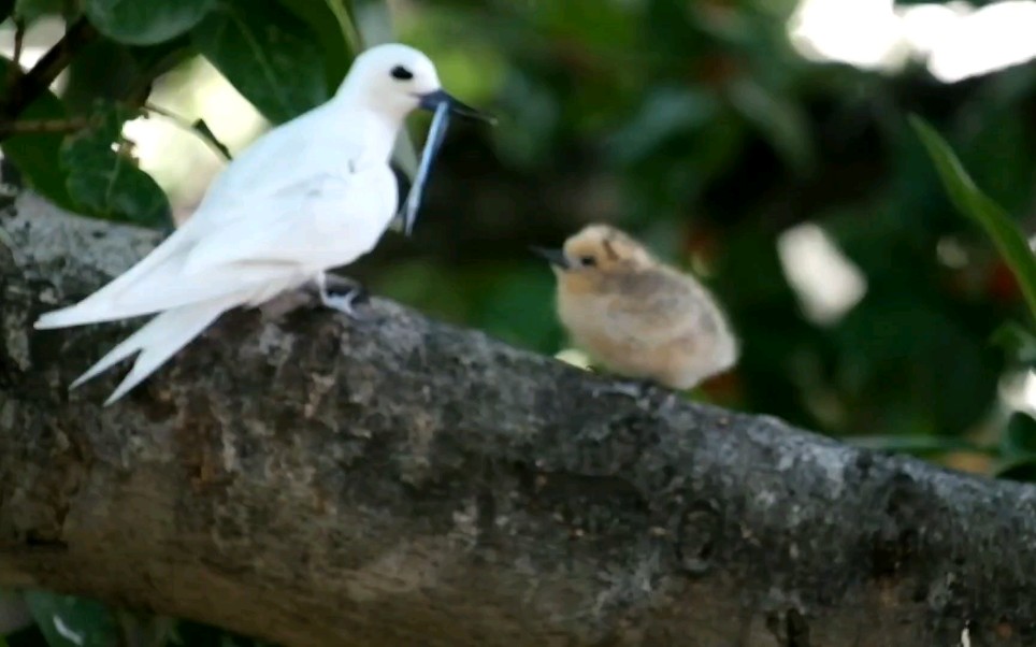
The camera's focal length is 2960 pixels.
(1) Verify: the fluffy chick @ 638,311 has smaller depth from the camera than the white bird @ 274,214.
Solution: Nope
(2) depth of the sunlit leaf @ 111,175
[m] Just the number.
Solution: 1.63
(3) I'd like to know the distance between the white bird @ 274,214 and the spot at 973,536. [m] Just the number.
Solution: 0.39
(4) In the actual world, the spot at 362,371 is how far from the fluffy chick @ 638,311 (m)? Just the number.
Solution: 0.35
